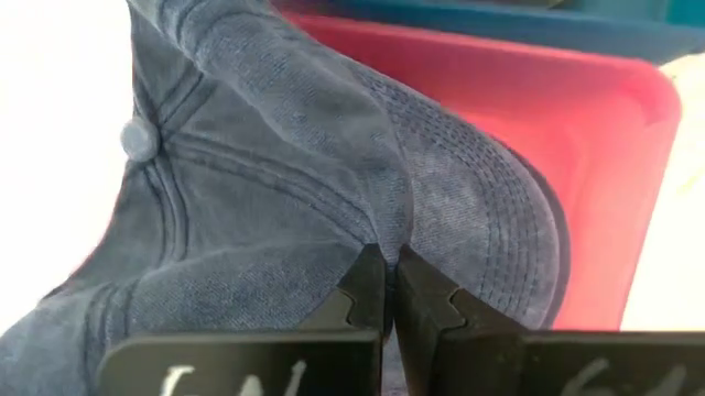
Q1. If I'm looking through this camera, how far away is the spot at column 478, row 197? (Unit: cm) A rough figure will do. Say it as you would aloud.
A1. twelve centimetres

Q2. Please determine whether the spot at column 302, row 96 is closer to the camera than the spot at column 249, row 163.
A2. yes

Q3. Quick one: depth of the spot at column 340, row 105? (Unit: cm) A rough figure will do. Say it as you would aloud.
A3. eleven centimetres

